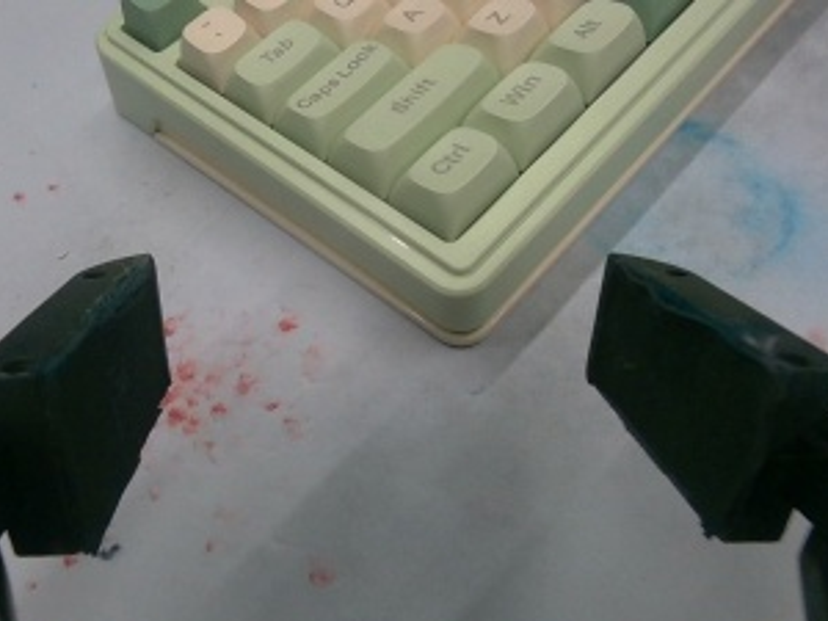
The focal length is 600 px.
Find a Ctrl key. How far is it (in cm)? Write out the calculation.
Location: (462, 172)
Edges: (418, 219), (496, 141)
Size in pixels = sqrt((496 - 418)**2 + (219 - 141)**2) = 110 px
Actual size ~ 2.2 cm
Depth = focal length * actual size / size in pixels = 600 * 2.2 / 110 = 12.0 cm
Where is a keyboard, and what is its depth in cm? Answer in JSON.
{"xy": [431, 131], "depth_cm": 13.0}
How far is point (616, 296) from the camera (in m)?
0.095
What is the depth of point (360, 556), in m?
0.117
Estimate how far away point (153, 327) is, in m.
0.099
